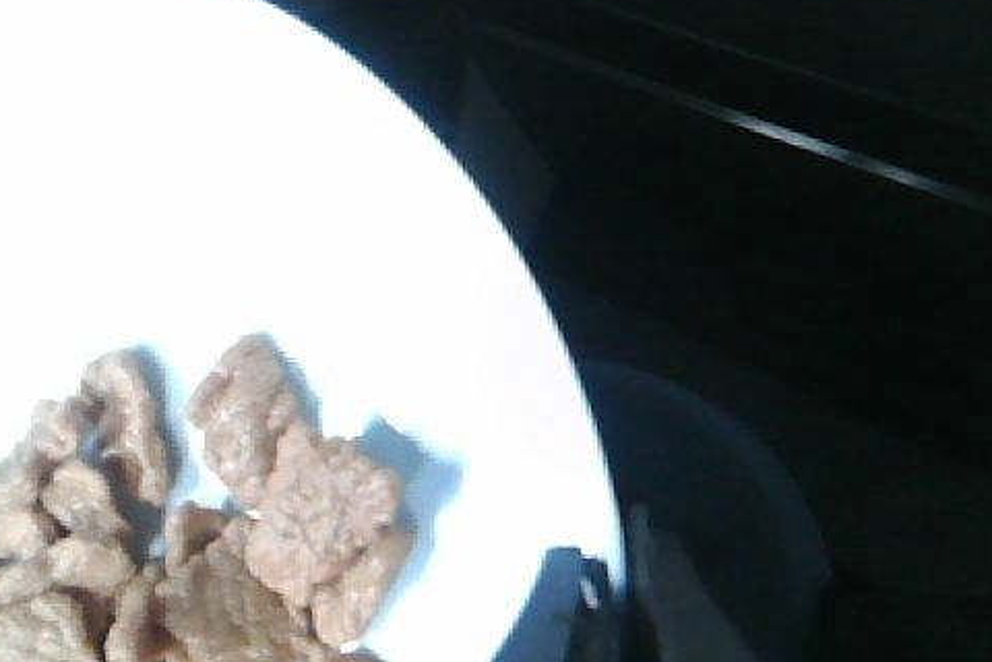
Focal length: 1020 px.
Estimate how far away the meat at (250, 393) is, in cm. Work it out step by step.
Actual size ≈ 1.9 cm
Edges: (216, 472), (272, 345)
Size in the image = √((272 − 216)² + (472 − 345)²) = 139 px
Distance = focal length × actual size / size in the image = 1020 × 1.9 / 139 = 13.9 cm
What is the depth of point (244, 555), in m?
0.143
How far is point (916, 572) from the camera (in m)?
0.199
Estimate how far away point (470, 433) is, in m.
0.132
